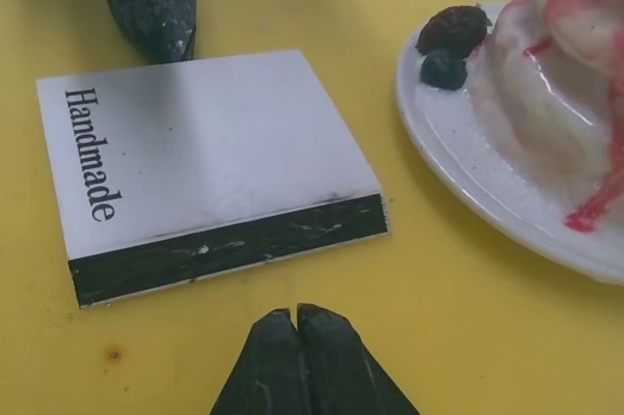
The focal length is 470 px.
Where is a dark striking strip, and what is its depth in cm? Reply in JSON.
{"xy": [128, 271], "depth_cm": 11.4}
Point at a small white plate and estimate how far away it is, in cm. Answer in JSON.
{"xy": [445, 131], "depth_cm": 13.9}
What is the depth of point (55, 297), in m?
0.11
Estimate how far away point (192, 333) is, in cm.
11.2
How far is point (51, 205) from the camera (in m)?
0.12
